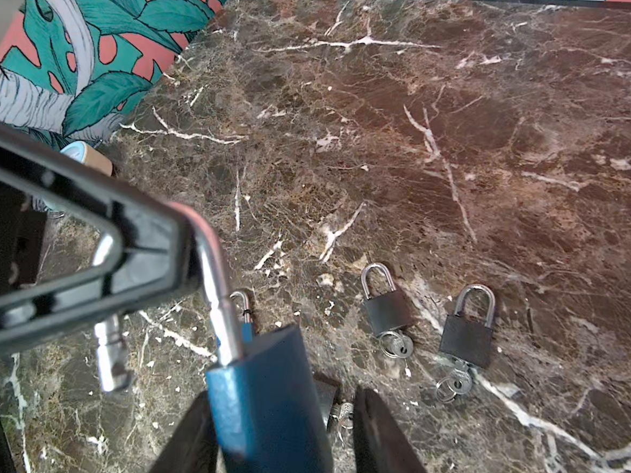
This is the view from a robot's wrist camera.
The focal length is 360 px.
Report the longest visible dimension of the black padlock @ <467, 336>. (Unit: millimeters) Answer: around 60 mm
